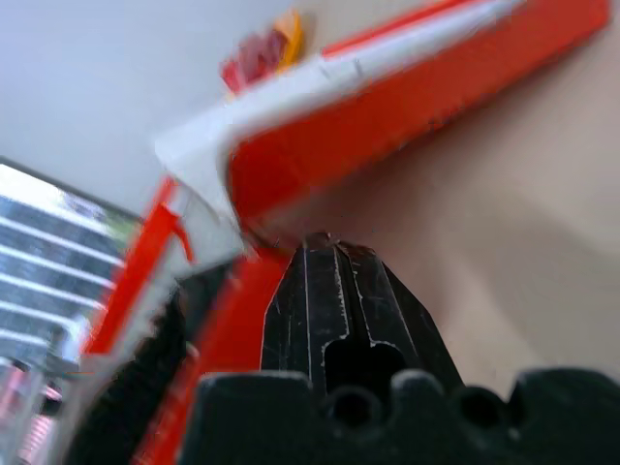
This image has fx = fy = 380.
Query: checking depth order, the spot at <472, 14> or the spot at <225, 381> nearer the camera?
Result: The spot at <225, 381>
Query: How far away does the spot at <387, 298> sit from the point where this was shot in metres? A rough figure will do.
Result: Approximately 0.07m
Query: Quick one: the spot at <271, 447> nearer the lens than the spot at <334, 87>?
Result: Yes
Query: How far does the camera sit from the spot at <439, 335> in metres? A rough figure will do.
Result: Approximately 0.07m
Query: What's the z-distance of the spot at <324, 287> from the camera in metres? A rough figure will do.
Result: Approximately 0.07m
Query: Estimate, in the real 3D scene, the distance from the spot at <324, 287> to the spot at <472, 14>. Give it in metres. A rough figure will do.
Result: Approximately 0.11m
